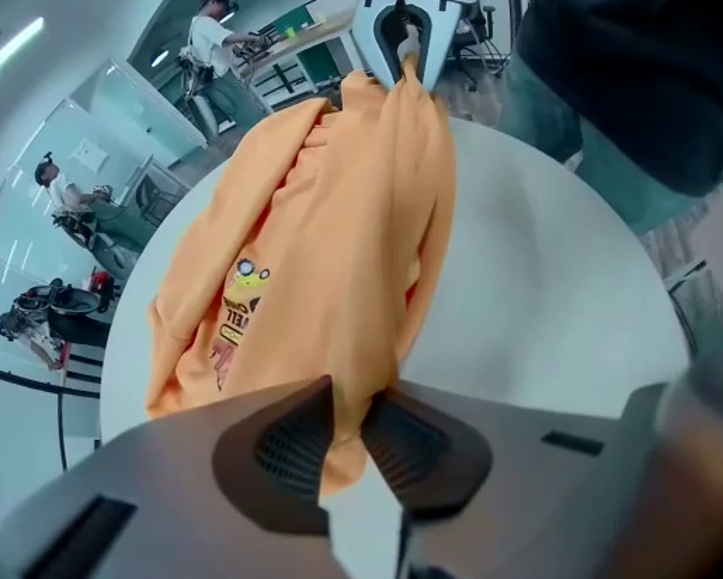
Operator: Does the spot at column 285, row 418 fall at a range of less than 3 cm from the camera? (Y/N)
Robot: N
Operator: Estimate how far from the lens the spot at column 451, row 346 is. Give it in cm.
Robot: ~13 cm
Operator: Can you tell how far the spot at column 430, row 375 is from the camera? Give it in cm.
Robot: ~13 cm
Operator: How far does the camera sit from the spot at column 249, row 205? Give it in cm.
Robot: ~18 cm
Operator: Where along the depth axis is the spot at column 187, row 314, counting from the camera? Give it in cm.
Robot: ~16 cm
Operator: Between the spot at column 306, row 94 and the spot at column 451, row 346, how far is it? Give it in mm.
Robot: ~2951 mm
